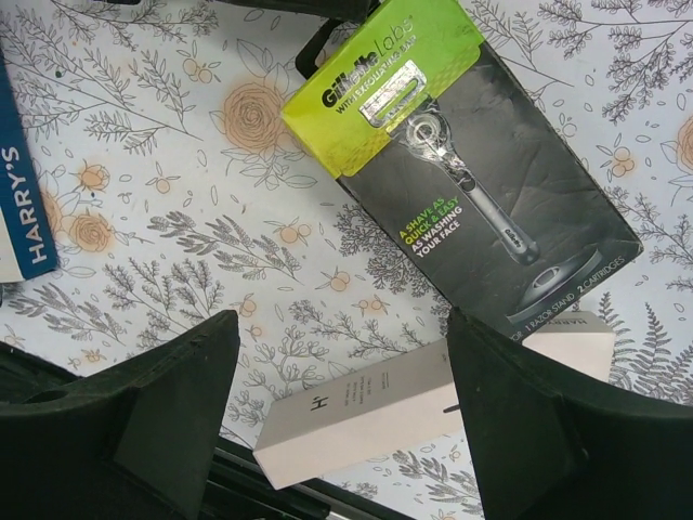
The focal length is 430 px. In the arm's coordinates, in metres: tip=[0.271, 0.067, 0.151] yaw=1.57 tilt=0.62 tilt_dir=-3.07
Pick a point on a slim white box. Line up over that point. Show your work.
Slim white box: at (376, 411)
Where the gripper would land: (356, 239)
Error right in the image ≈ 0.015 m
Error up in the image ≈ -0.094 m
Image right, in the arm's axes = (cos(yaw), sin(yaw)) = (cos(1.57), sin(1.57)) = (0.001, 1.000)
Image up, in the arm's axes = (-sin(yaw), cos(yaw)) = (-1.000, 0.001)
Move = error right * image right + error up * image up = 0.015 * (0.001, 1.000) + (-0.094) * (-1.000, 0.001) = (0.094, 0.015) m
Goal = tip + move = (0.271, 0.067) + (0.094, 0.015) = (0.365, 0.082) m
Length of the move = sqrt(0.094^2 + 0.015^2) = 0.095 m
Lined up before the move (within 0.02 m)? 0.095 >= 0.02, so no
